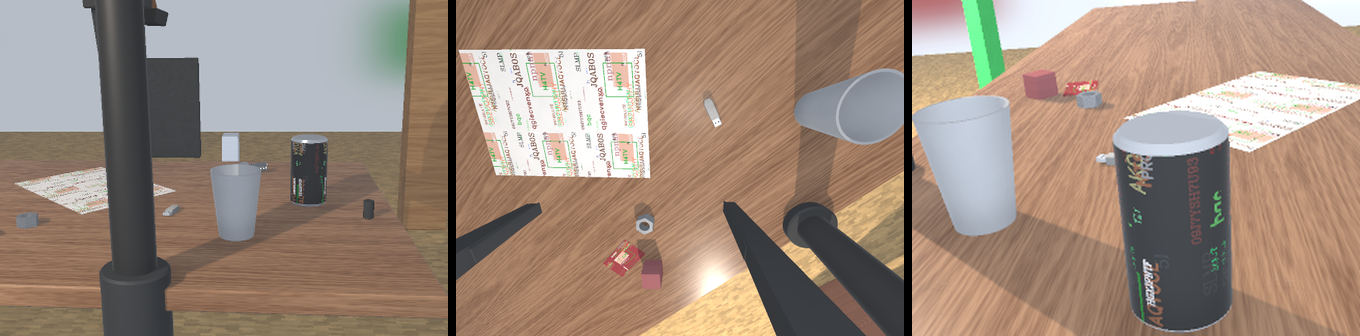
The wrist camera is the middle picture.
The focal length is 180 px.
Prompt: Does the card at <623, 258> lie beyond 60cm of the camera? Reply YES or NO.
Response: NO

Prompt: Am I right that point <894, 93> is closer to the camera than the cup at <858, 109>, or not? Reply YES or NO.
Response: YES

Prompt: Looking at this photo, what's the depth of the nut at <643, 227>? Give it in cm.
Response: Approximately 37cm.

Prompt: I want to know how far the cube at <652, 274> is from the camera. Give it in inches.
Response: Approximately 14in.

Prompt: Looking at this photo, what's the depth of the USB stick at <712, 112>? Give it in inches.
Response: Around 12in.

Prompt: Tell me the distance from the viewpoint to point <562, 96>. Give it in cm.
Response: 31cm.

